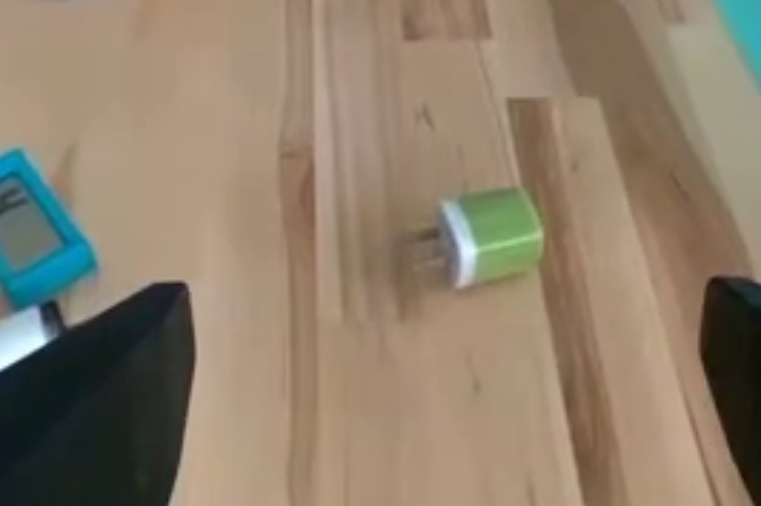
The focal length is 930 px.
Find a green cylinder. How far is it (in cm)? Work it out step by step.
Position in the image: (490, 235)
Endpoints: (447, 245), (542, 224)
Apparent size = √((542 - 447)² + (245 - 224)²) = 97 px
Actual size ≈ 3.8 cm
Distance from the camera = focal length × actual size / apparent size = 930 × 3.8 / 97 = 36.4 cm
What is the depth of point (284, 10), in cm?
46.5
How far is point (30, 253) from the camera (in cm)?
35.4
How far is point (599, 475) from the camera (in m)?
0.32
